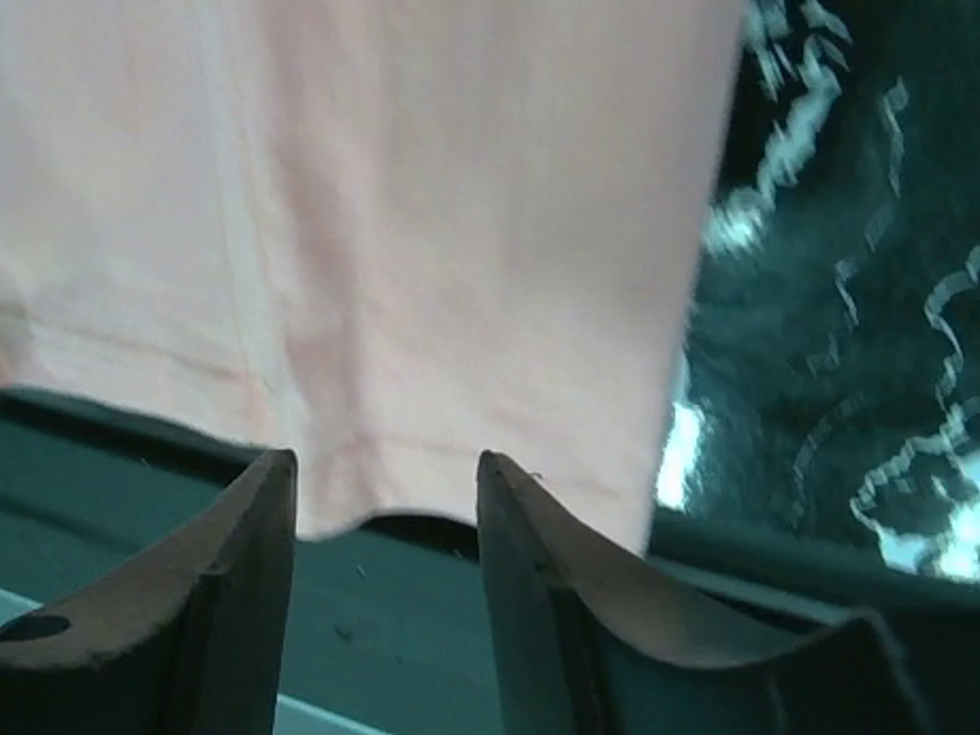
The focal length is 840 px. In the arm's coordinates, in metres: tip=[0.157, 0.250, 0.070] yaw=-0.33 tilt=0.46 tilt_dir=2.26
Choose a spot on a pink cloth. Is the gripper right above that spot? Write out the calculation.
Pink cloth: at (307, 145)
Spot straight below the gripper: (489, 299)
Error right in the picture ≈ -0.045 m
Error up in the picture ≈ 0.031 m
Picture right, in the arm's axes = (cos(yaw), sin(yaw)) = (cos(-0.33), sin(-0.33)) = (0.946, -0.324)
Picture up, in the arm's axes = (-sin(yaw), cos(yaw)) = (0.324, 0.946)
Move = error right × picture right + error up × picture up = -0.045 × (0.946, -0.324) + 0.031 × (0.324, 0.946) = (-0.033, 0.044) m
New position = tip + move = (0.157, 0.250) + (-0.033, 0.044) = (0.124, 0.294) m
Distance to move = √((-0.033)² + 0.044²) = 0.055 m
Lined up (within 0.02 m)? 0.055 ≥ 0.02, so no
